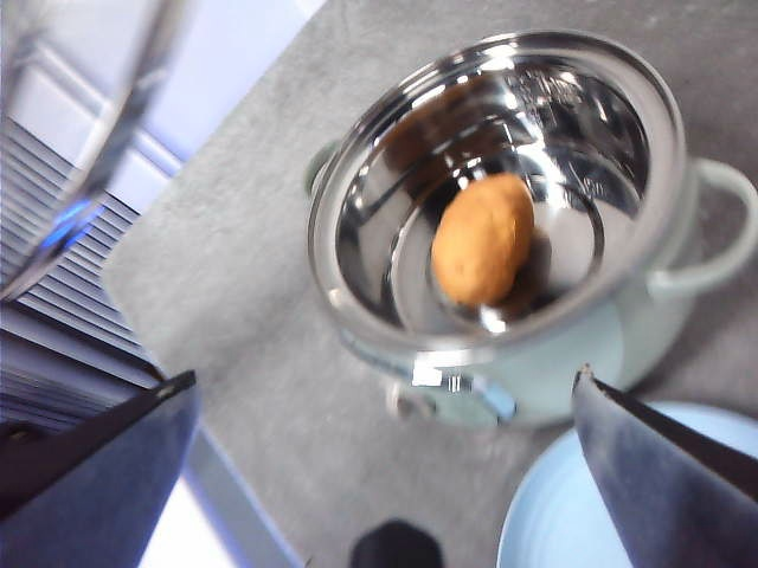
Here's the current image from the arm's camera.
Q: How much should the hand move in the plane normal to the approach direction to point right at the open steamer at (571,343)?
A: 4 inches right; 2 inches down
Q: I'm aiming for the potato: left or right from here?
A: right
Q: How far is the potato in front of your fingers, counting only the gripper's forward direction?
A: 8 inches
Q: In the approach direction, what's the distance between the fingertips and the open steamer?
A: 5 inches
